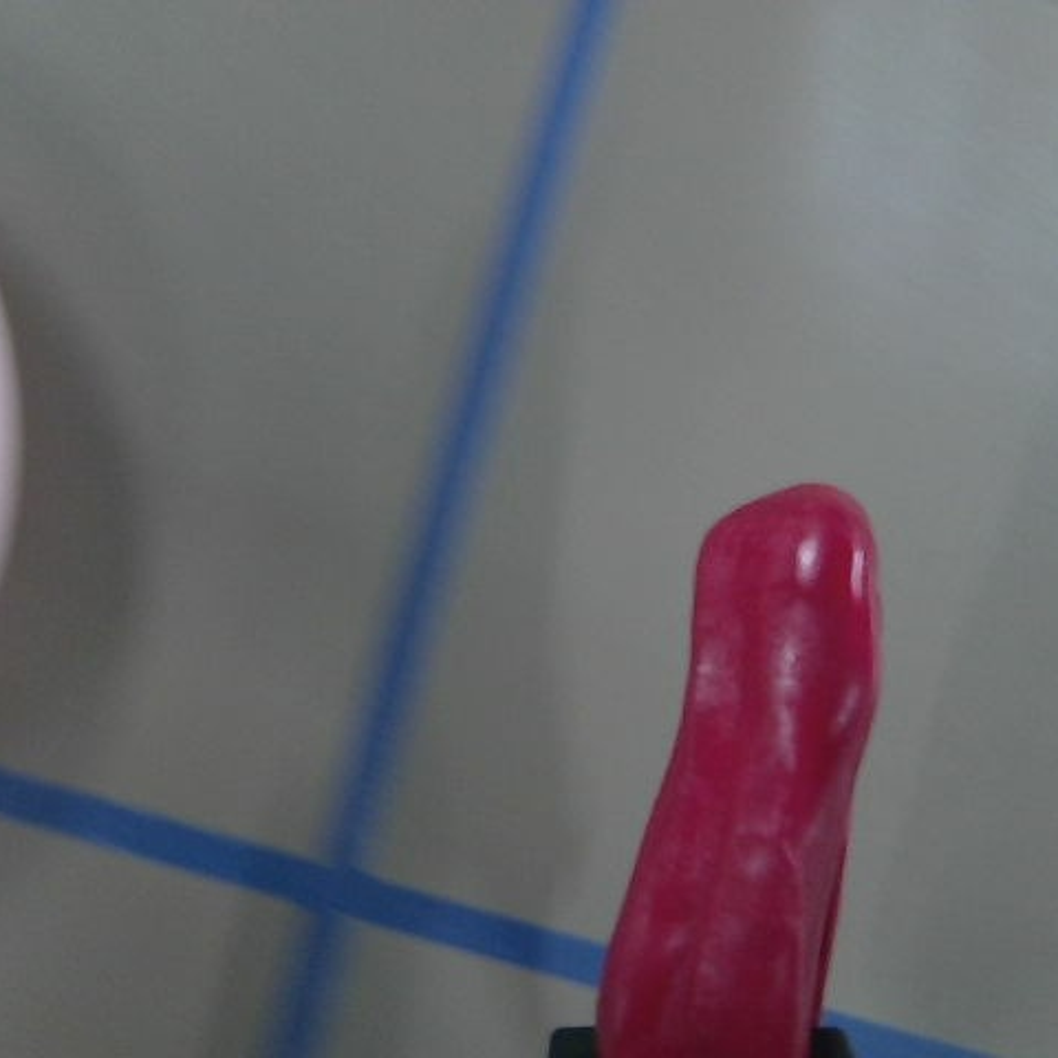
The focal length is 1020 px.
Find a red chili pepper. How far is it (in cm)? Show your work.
Position in the image: (721, 942)
Edges: (671, 763), (848, 796)
Apparent size = sqrt((848 - 671)^2 + (796 - 763)^2) = 180 px
Real size ≈ 2.4 cm
Distance from the camera = focal length * real size / apparent size = 1020 * 2.4 / 180 = 13.6 cm
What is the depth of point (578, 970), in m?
0.242
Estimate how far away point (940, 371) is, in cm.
27.3
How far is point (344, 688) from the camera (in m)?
0.242
